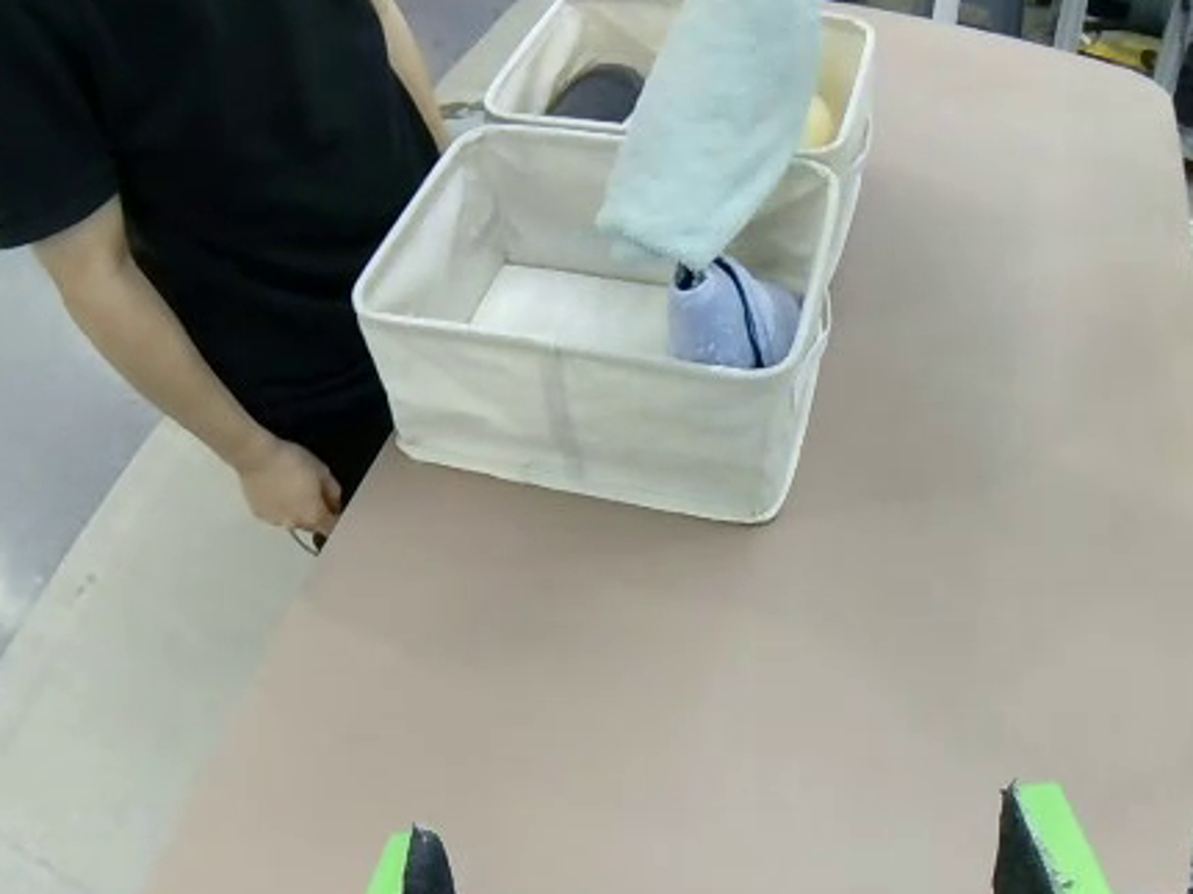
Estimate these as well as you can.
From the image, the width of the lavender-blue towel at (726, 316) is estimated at 0.059 meters.
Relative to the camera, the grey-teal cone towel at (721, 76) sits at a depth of 0.471 meters.
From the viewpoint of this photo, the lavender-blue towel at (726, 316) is 0.549 meters away.
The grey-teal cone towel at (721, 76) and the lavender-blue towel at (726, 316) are 0.136 meters apart.
